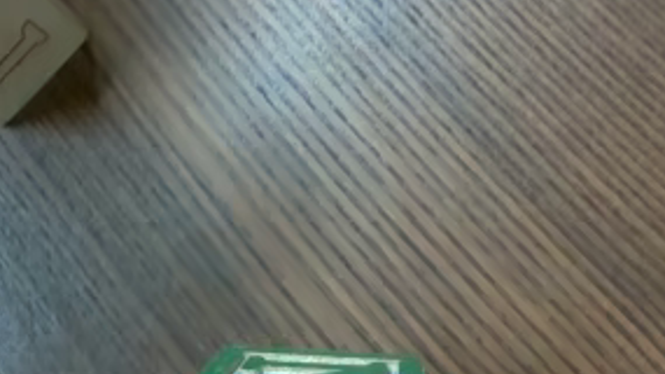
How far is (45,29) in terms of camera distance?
0.15 metres

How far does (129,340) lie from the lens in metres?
0.15

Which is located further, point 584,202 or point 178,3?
point 178,3

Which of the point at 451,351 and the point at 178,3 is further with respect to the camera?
the point at 178,3

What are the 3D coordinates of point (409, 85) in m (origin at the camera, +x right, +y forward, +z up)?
(0.015, 0.147, 0.020)

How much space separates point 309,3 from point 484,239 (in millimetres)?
59

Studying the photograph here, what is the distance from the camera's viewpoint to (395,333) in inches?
5.43

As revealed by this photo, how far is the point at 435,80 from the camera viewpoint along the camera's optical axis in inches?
5.76

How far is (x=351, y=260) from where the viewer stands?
142 mm

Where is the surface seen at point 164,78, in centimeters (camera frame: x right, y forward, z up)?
(-3.5, 15.6, 2.3)

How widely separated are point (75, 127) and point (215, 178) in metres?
0.03

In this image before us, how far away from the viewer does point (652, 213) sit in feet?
0.44

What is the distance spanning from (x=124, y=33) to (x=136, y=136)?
0.02 m

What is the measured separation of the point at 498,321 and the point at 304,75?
0.196ft

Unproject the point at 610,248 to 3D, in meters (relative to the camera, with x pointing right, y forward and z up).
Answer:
(0.049, 0.135, -0.011)

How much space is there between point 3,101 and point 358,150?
2.89 inches

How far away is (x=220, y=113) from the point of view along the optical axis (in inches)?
6.00

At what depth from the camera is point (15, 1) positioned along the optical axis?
13.8 centimetres

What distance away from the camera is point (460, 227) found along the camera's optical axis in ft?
0.46
